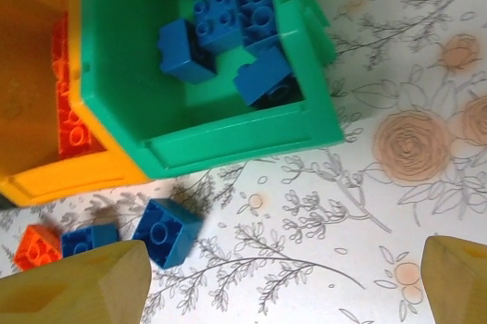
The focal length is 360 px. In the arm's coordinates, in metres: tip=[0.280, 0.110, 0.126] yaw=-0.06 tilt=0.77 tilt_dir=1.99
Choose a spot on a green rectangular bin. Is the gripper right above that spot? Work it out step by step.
Green rectangular bin: at (242, 131)
Where the gripper would land: (370, 225)
Error right in the picture ≈ -0.053 m
Error up in the picture ≈ 0.050 m
Picture right, in the arm's axes = (cos(yaw), sin(yaw)) = (cos(-0.06), sin(-0.06)) = (0.998, -0.060)
Picture up, in the arm's axes = (-sin(yaw), cos(yaw)) = (0.060, 0.998)
Move = error right * picture right + error up * picture up = -0.053 * (0.998, -0.060) + 0.050 * (0.060, 0.998) = (-0.050, 0.053) m
New position = tip + move = (0.280, 0.110) + (-0.050, 0.053) = (0.230, 0.163) m
Length of the move = sqrt((-0.050)^2 + 0.053^2) = 0.073 m
Lined up (within 0.02 m)? 0.073 >= 0.02, so no
